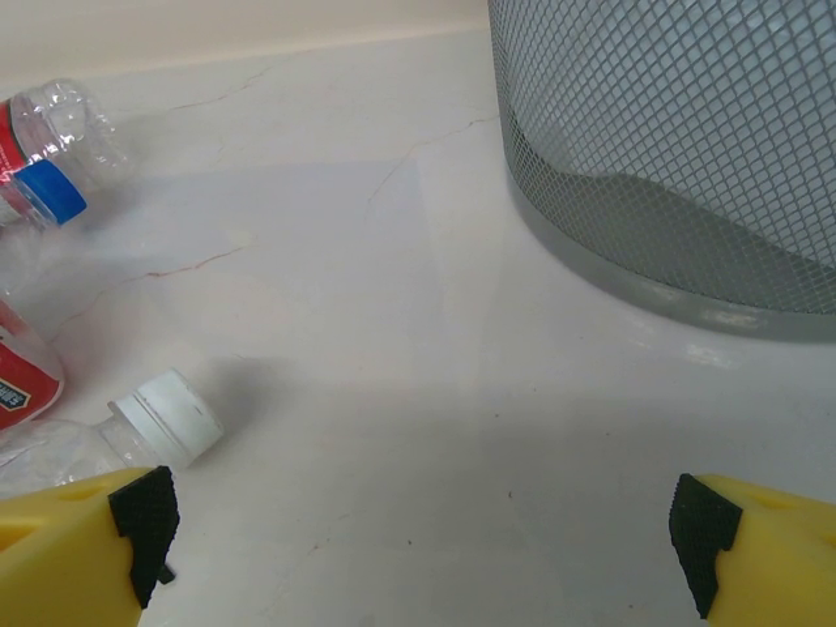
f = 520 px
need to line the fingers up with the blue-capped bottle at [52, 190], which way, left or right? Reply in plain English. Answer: With the gripper as reference, the blue-capped bottle at [52, 190] sits to the left.
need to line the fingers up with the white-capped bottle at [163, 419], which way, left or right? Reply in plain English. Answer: With the gripper as reference, the white-capped bottle at [163, 419] sits to the left.
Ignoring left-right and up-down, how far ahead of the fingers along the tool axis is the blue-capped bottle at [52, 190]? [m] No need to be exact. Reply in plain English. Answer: Along the gripper's pointing direction, the blue-capped bottle at [52, 190] lies ahead of the fingertips by 0.18 m.
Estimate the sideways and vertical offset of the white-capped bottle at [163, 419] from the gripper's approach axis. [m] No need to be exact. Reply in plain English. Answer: To center the white-capped bottle at [163, 419] on the tool axis, the gripper moves 0.08 m to the left and 0.03 m down.
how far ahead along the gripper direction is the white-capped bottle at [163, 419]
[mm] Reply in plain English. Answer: Depth-wise, along the approach, the white-capped bottle at [163, 419] lies in front of the fingers by 57 mm.
